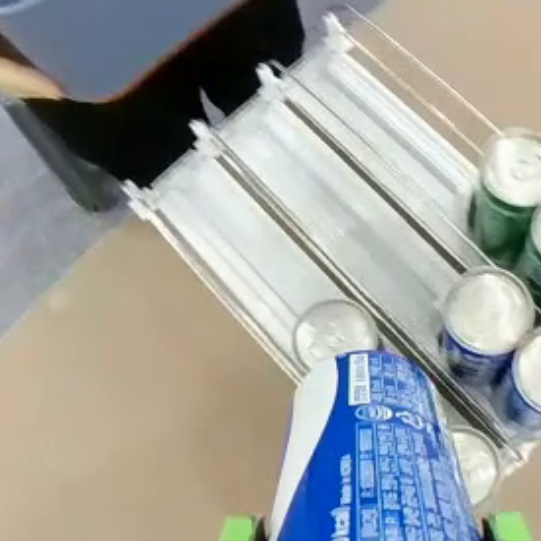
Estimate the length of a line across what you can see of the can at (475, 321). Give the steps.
True size ≈ 4.7 cm
Edges: (444, 302), (514, 346)
Size in pixels = √((514 − 444)² + (346 − 302)²) = 83 px
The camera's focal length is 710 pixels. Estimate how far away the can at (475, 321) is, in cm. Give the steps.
Depth = focal length × true size / size in pixels = 710 × 4.7 / 83 = 40.2 cm
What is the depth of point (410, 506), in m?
0.129
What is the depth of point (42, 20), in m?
0.267
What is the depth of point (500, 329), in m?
0.396
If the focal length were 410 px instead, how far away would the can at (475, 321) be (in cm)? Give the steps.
Depth = focal length × true size / size in pixels = 410 × 4.7 / 83 = 23.2 cm
